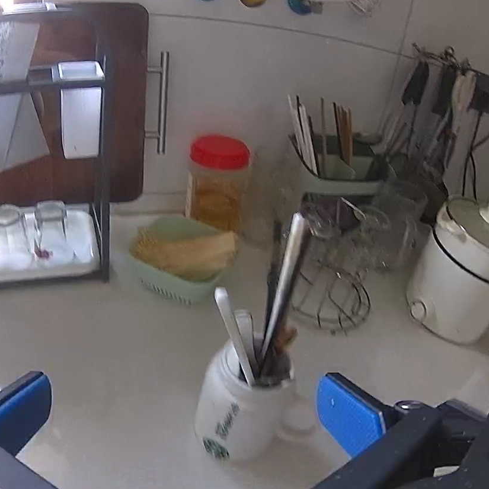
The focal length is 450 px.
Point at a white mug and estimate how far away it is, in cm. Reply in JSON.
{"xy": [240, 416], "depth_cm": 38.8}
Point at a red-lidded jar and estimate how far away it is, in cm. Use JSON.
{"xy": [217, 157], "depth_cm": 63.2}
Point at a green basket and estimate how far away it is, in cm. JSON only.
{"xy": [171, 227], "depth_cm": 66.2}
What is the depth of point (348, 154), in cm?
67.8
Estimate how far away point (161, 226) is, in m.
0.656
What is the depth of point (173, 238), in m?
0.671
